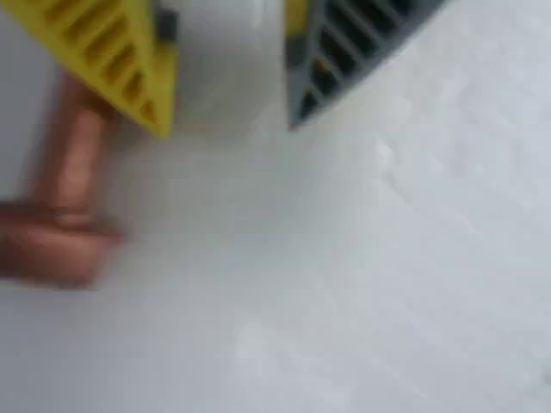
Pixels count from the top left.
- Compute the depth of pixel (520, 111) in camera coordinates. Reply in plain English.
- It's about 16.0 centimetres away.
- Compute the depth of pixel (142, 143) in camera coordinates. Reply in plain English.
- It's about 16.4 centimetres away.
- Compute the depth of pixel (229, 146) in camera coordinates. Reply in plain English.
- It's about 16.4 centimetres away.
